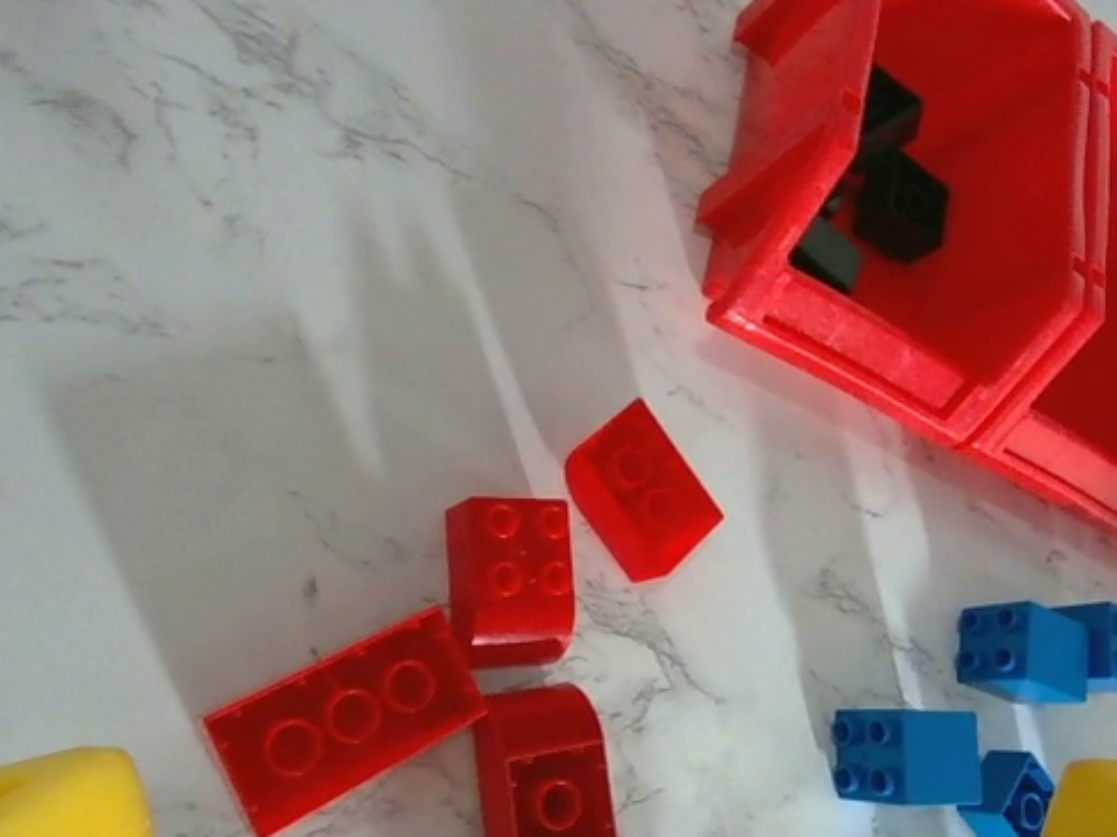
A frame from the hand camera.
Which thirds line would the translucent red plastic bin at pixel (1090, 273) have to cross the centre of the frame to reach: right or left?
Left.
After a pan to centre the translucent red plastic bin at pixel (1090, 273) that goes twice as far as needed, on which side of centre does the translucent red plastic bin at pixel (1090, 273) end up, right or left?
Left.
